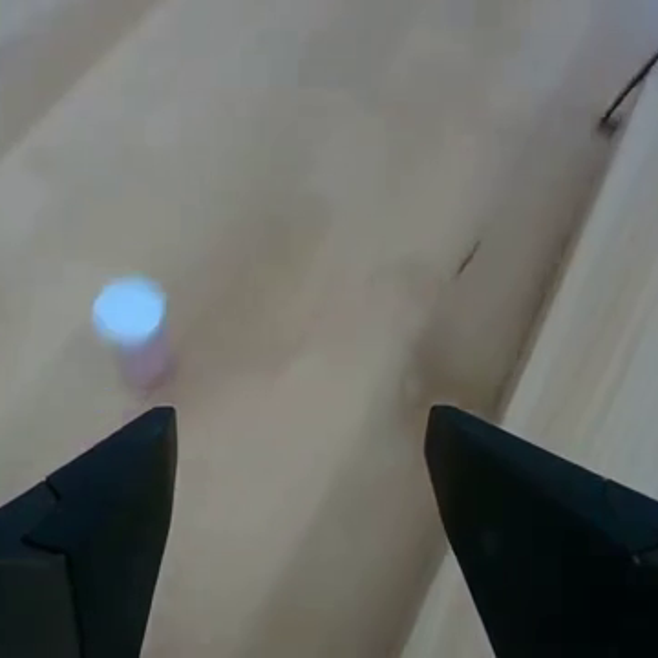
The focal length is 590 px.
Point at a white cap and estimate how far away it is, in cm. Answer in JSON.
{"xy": [132, 300], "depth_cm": 22.8}
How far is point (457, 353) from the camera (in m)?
0.29
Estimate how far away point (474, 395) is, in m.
0.28
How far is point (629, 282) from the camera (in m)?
0.26
